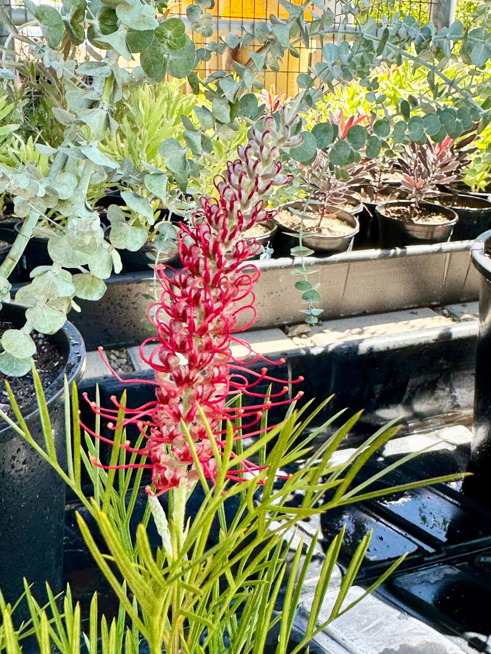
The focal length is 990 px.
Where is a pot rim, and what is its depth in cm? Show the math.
Location: (413, 222)
Edges: (375, 208), (458, 218)
Span in pixels = sqrt((458 - 375)**2 + (218 - 208)**2) = 84 px
True span ~ 16.4 cm
Distance = focal length * true span / span in pixels = 990 * 16.4 / 84 = 193.3 cm
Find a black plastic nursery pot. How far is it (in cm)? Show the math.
Location: (321, 239)
Edges: (281, 234), (357, 232)
Span in pixels = sqrt((357 - 281)**2 + (234 - 232)**2) = 76 px
True span ~ 13.9 cm
Distance = focal length * true span / span in pixels = 990 * 13.9 / 76 = 181.1 cm
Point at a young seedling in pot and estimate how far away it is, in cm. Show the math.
Location: (432, 167)
Edges: (403, 186), (474, 136)
Span in pixels = sqrt((474 - 403)**2 + (186 - 136)**2) = 87 px
True span ~ 16.9 cm
Distance = focal length * true span / span in pixels = 990 * 16.9 / 87 = 192.3 cm
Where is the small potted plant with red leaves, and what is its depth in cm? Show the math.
Location: (419, 199)
Edges: (404, 245), (445, 139)
Span in pixels = sqrt((445 - 404)**2 + (245 - 139)**2) = 114 px
True span ~ 22.1 cm
Distance = focal length * true span / span in pixels = 990 * 22.1 / 114 = 191.9 cm
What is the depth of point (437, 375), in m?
1.670
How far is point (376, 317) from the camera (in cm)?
180.4
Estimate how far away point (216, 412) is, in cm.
91.7
